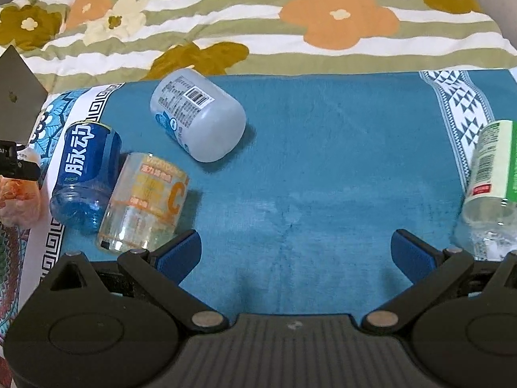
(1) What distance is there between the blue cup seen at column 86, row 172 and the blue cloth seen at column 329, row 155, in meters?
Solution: ~0.210 m
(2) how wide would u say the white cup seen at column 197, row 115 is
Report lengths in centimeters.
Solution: Somewhere near 5.7 cm.
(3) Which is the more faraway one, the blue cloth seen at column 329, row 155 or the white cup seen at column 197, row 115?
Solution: The blue cloth is more distant.
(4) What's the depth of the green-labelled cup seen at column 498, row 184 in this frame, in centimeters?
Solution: 17.9 cm from the camera.
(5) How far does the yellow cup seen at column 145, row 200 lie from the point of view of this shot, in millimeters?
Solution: The depth is 188 mm.
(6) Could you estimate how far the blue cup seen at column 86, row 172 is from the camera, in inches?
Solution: Maybe 7.8 in.
